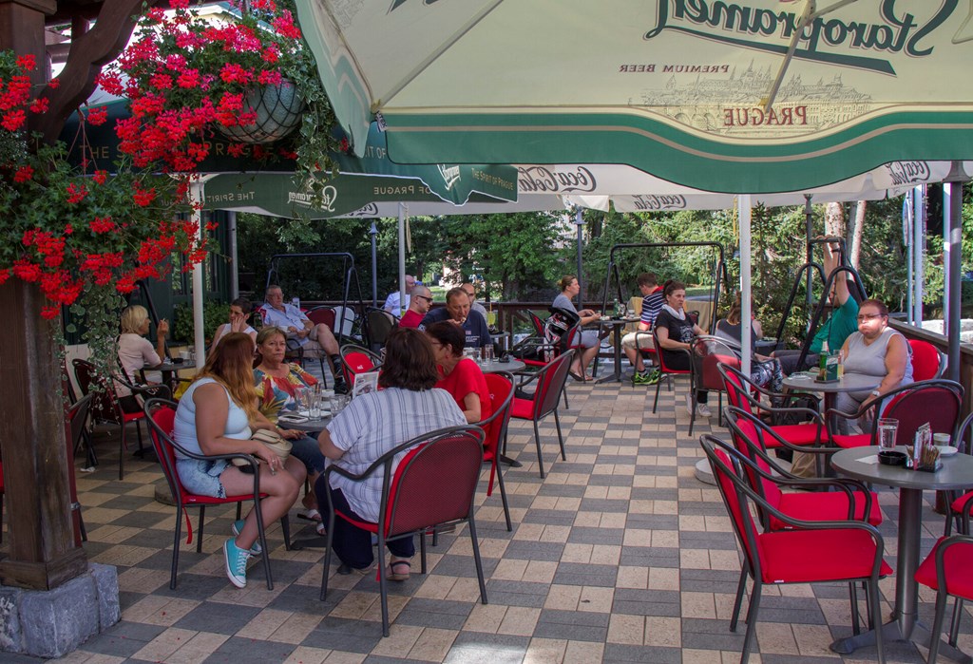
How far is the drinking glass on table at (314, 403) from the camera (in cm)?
415.2
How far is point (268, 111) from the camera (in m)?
3.344
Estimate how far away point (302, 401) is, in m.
4.219
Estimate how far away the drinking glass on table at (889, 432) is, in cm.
312.1
